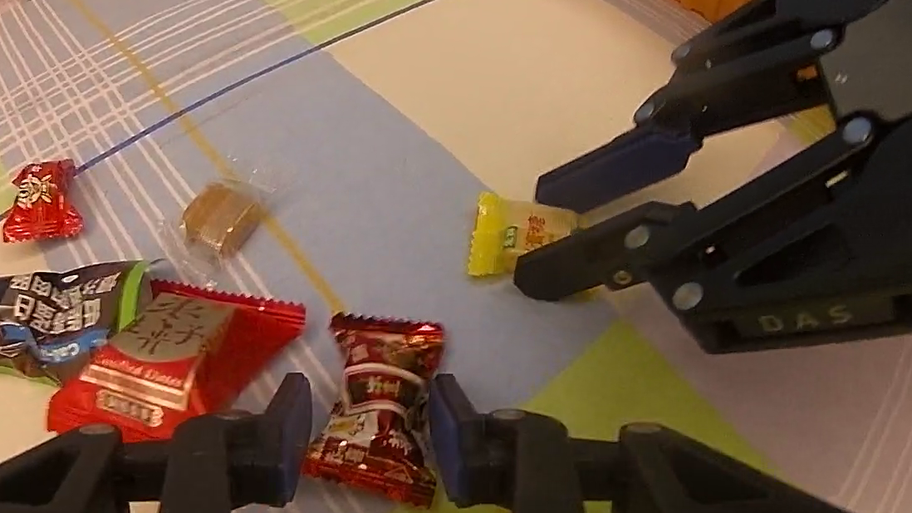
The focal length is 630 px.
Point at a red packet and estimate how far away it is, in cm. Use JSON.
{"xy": [178, 353], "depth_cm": 15.0}
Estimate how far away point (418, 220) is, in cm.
21.4
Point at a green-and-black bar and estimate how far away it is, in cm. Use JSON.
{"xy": [7, 323], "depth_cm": 16.8}
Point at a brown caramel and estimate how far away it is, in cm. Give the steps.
Pixel: (221, 220)
Opposite edges: (195, 196), (245, 242)
Span in the image = √((245 − 195)² + (242 − 196)²) = 68 px
Physical span ≈ 2.4 cm
Distance from the camera = focal length × physical span / span in the image = 630 × 2.4 / 68 = 22.2 cm
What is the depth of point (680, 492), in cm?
7.1
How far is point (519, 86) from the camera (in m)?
0.256
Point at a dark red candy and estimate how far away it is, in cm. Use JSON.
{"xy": [383, 407], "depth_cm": 15.1}
